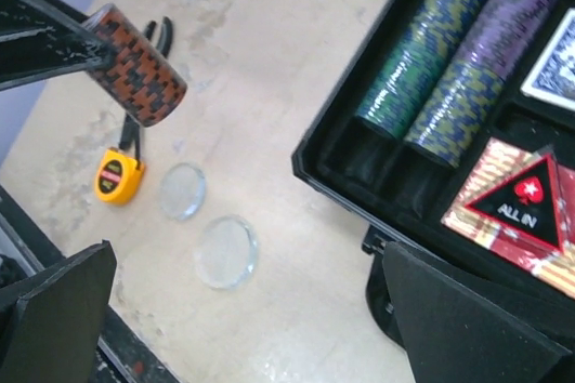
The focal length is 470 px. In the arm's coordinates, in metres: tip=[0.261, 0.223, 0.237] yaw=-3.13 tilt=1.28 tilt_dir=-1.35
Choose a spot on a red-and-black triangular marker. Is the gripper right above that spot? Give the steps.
Red-and-black triangular marker: pixel (520, 202)
Going straight down, the gripper lands at: (440, 312)
Error right in the image ≈ 0.066 m
Error up in the image ≈ 0.053 m
Image right, in the arm's axes = (cos(yaw), sin(yaw)) = (cos(-3.13), sin(-3.13)) = (-1.000, -0.012)
Image up, in the arm's axes = (-sin(yaw), cos(yaw)) = (0.012, -1.000)
Move = error right × image right + error up × image up = 0.066 × (-1.000, -0.012) + 0.053 × (0.012, -1.000) = (-0.065, -0.054) m
Goal = tip + move = (0.261, 0.223) + (-0.065, -0.054) = (0.196, 0.169) m
Distance to move = √((-0.065)² + (-0.054)²) = 0.085 m
Lined up (within 0.02 m)? 0.085 ≥ 0.02, so no
